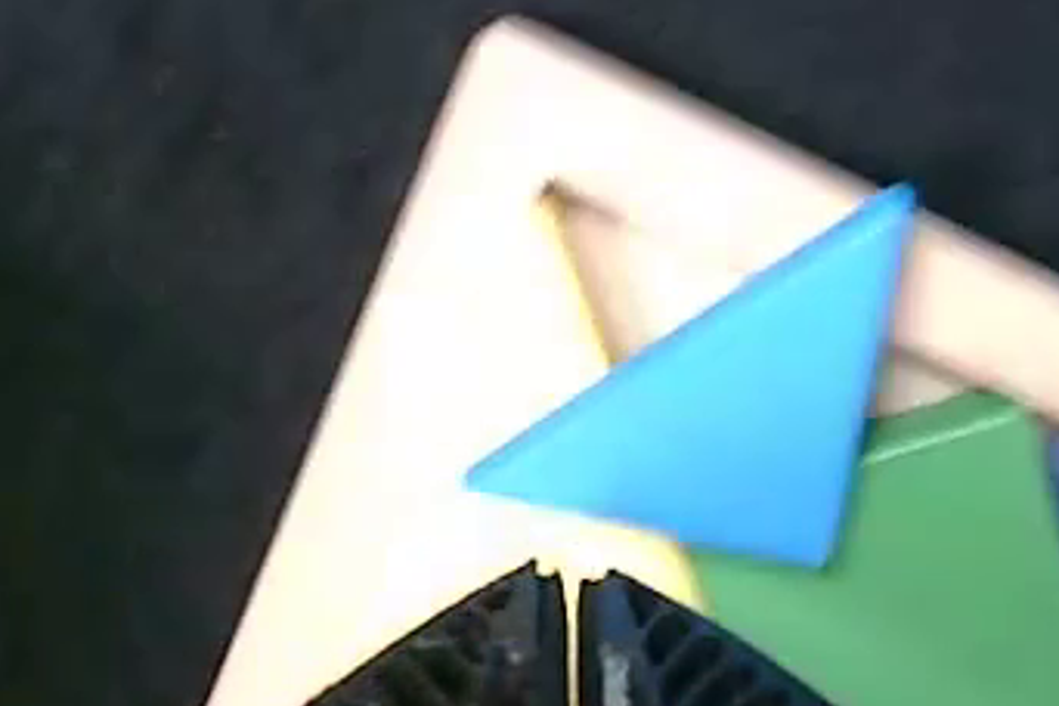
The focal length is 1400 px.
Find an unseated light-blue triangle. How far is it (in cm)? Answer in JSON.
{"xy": [723, 407], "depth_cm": 13.6}
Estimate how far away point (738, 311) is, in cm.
13.3
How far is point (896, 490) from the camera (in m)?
0.140
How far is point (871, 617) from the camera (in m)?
0.145
